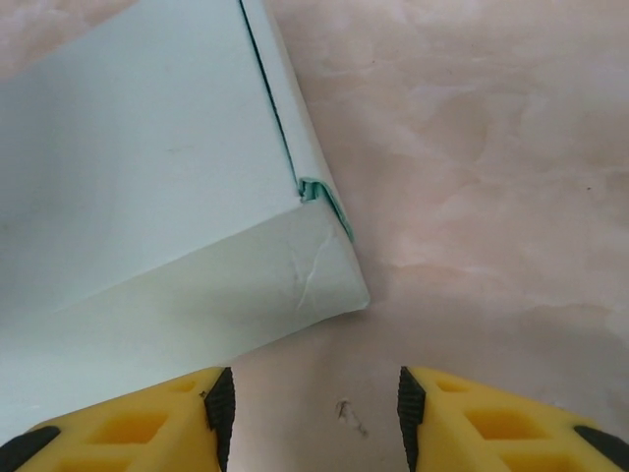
**Question:** What's the sideways correction so the jaws line up with the box near (x=197, y=226) in inches? Round it. Write numbers in words.
**Answer:** Left: one inch.

